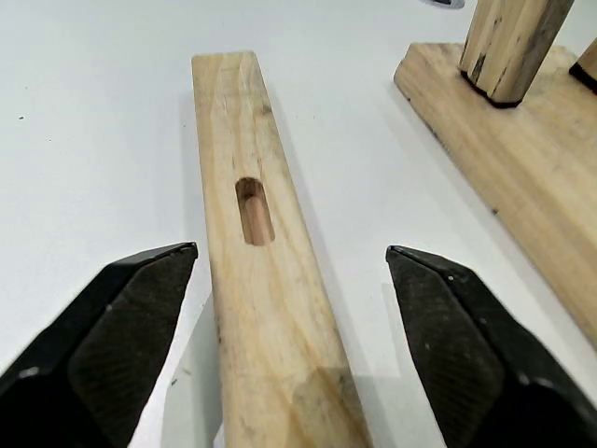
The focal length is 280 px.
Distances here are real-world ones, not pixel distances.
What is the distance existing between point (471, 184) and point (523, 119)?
40 mm

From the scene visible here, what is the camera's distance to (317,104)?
0.17 m

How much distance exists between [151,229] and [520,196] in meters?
0.16

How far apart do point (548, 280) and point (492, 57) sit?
4.45 inches

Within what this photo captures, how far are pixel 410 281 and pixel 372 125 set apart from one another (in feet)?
0.39

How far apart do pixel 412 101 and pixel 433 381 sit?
17.0cm

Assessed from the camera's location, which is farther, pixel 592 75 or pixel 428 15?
pixel 428 15

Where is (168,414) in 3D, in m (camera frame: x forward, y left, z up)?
(0.088, 0.040, -0.055)

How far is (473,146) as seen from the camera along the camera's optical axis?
0.483 ft

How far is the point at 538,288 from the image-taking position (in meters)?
0.12

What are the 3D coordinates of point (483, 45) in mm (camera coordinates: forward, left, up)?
(147, -97, 101)

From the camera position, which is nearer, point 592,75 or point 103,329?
point 103,329

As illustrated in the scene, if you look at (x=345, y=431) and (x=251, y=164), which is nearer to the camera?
(x=345, y=431)

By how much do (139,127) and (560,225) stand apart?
0.20 m

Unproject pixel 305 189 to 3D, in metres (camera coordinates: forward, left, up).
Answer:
(0.137, -0.004, 0.024)

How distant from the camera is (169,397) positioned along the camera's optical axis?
3.57 inches

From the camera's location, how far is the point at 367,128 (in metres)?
0.17

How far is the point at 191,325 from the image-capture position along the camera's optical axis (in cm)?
10.3

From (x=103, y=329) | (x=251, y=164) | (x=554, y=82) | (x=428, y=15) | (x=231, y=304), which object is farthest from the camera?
(x=428, y=15)

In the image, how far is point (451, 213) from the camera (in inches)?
5.54

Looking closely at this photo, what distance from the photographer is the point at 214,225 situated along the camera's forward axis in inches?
3.79

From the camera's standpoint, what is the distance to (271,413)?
7.1 centimetres

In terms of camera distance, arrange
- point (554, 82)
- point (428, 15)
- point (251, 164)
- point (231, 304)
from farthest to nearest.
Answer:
point (428, 15) > point (554, 82) > point (251, 164) > point (231, 304)
